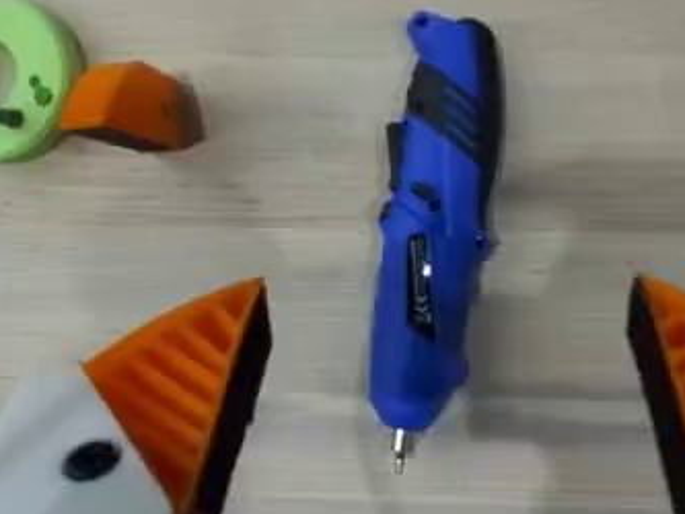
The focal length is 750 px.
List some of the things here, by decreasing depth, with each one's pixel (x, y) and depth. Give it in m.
blue electric screwdriver: [443, 153], 0.356 m
orange plastic part: [136, 105], 0.343 m

